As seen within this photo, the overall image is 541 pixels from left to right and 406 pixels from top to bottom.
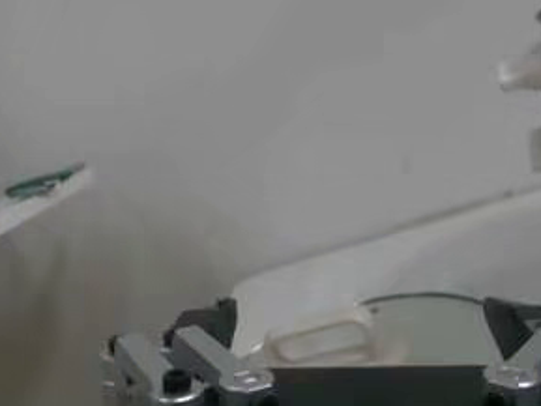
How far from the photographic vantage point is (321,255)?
81.7 centimetres

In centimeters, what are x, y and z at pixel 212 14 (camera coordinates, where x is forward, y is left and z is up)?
(74.8, 7.0, 23.0)

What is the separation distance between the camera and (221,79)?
0.772 meters

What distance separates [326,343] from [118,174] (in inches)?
18.18

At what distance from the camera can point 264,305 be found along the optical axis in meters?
0.705

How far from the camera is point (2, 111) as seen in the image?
0.861 metres

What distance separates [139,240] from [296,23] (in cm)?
36.9

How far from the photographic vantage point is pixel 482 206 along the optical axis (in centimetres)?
73.4

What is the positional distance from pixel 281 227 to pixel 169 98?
8.66 inches

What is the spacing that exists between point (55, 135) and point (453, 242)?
1.774ft

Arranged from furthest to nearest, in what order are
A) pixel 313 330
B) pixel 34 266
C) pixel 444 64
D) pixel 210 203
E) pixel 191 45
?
pixel 34 266
pixel 210 203
pixel 191 45
pixel 444 64
pixel 313 330

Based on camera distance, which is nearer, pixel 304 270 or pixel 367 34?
pixel 367 34

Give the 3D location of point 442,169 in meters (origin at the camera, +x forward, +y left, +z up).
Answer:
(0.741, -0.211, 0.041)

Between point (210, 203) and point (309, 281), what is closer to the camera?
point (309, 281)

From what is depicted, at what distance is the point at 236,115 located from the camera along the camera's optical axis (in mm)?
782

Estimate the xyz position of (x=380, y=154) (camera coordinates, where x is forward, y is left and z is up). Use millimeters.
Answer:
(753, -137, 60)

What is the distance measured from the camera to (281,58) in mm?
744

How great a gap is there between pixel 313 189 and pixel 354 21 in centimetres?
21.6

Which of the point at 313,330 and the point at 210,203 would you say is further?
the point at 210,203

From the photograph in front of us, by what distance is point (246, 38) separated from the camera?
747 millimetres

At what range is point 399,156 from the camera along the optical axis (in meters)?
0.749

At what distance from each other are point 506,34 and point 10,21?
62.2cm

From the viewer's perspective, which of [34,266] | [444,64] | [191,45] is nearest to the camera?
[444,64]
